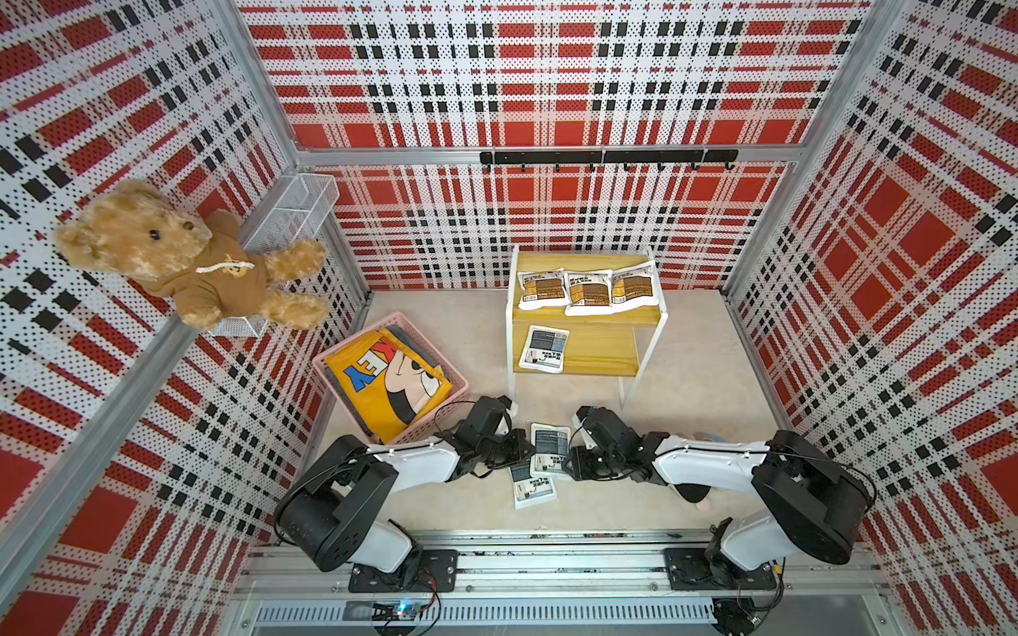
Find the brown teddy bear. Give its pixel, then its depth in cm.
(208, 267), 55.5 cm
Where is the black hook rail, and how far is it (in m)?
(727, 157), 0.906 m
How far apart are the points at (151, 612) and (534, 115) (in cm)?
109.7
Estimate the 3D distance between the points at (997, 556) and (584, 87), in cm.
104.4
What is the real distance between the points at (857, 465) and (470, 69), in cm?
113.9
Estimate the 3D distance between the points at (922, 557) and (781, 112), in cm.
90.7
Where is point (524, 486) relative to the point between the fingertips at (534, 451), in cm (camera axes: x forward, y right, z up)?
-3.9, -2.2, -6.4
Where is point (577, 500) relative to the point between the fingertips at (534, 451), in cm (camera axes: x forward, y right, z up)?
-4.4, 9.4, -9.0
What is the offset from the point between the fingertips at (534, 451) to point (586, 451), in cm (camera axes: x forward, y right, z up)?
-9.0, 10.6, 2.9
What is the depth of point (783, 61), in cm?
78.8
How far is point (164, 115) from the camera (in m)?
0.61
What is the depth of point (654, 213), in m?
1.08
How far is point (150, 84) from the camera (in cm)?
58.4
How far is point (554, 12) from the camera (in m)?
0.72
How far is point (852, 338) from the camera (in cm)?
81.0
